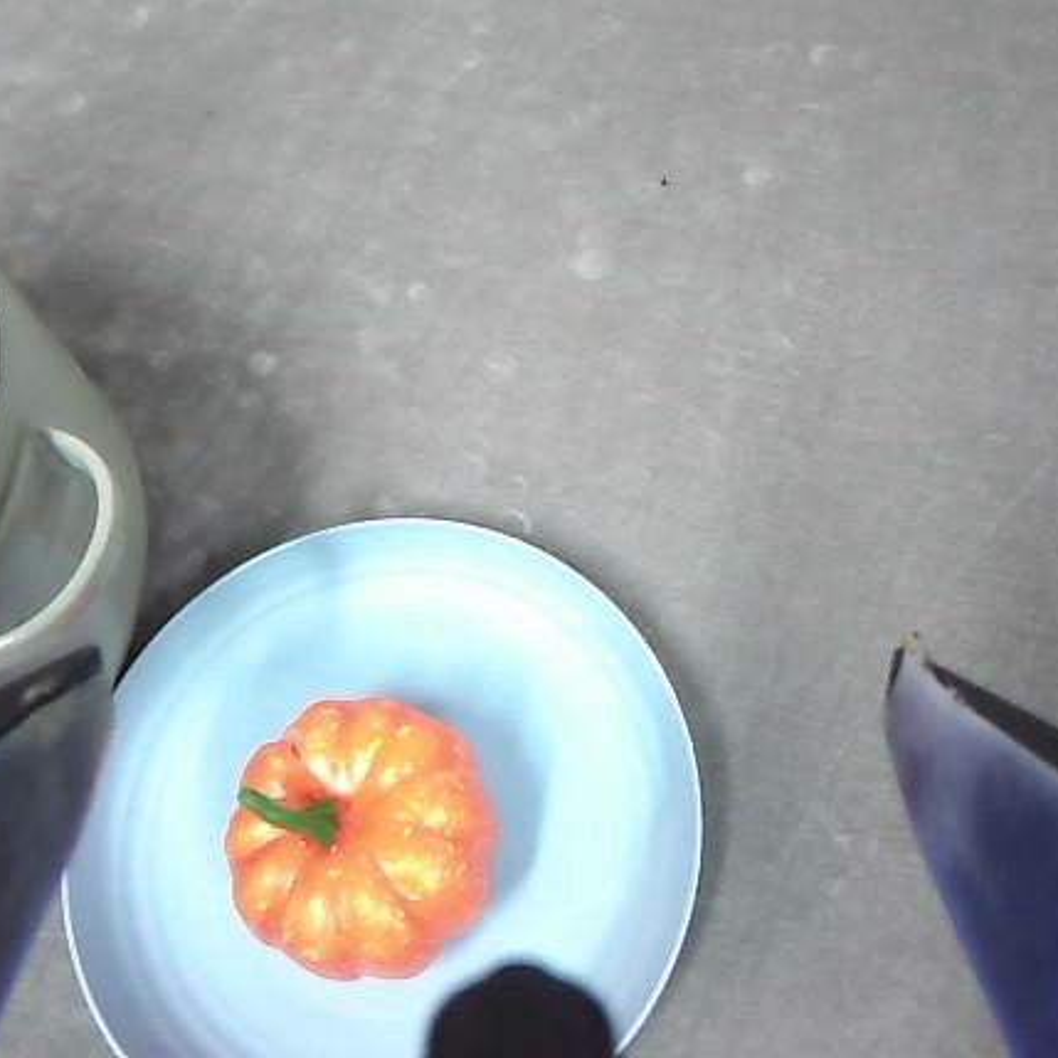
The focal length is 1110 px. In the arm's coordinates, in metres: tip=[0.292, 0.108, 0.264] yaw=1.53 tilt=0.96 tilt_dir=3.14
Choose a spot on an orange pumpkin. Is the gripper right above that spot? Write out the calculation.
Orange pumpkin: at (361, 837)
Spot straight below the gripper: (534, 996)
Gap right in the image ~ -0.047 m
Gap up in the image ~ 0.032 m
Image right, in the arm's axes = (cos(yaw), sin(yaw)) = (cos(1.53), sin(1.53)) = (0.041, 0.999)
Image up, in the arm's axes = (-sin(yaw), cos(yaw)) = (-0.999, 0.041)
Move = gap right * image right + gap up * image up = -0.047 * (0.041, 0.999) + 0.032 * (-0.999, 0.041) = (-0.034, -0.046) m
New position = tip + move = (0.292, 0.108) + (-0.034, -0.046) = (0.258, 0.062) m
Length of the move = sqrt((-0.034)**2 + (-0.046)**2) = 0.057 m
Lined up (within 0.02 m)? 0.057 >= 0.02, so no
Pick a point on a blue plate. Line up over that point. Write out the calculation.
Blue plate: at (452, 620)
Spot straight below the gripper: (534, 996)
Gap right in the image ~ -0.029 m
Gap up in the image ~ 0.120 m
Image right, in the arm's axes = (cos(yaw), sin(yaw)) = (cos(1.53), sin(1.53)) = (0.041, 0.999)
Image up, in the arm's axes = (-sin(yaw), cos(yaw)) = (-0.999, 0.041)
Move = gap right * image right + gap up * image up = -0.029 * (0.041, 0.999) + 0.120 * (-0.999, 0.041) = (-0.121, -0.024) m
New position = tip + move = (0.292, 0.108) + (-0.121, -0.024) = (0.171, 0.084) m
Length of the move = sqrt((-0.121)**2 + (-0.024)**2) = 0.123 m
Lined up before moving (within 0.02 m)? 0.123 >= 0.02, so no
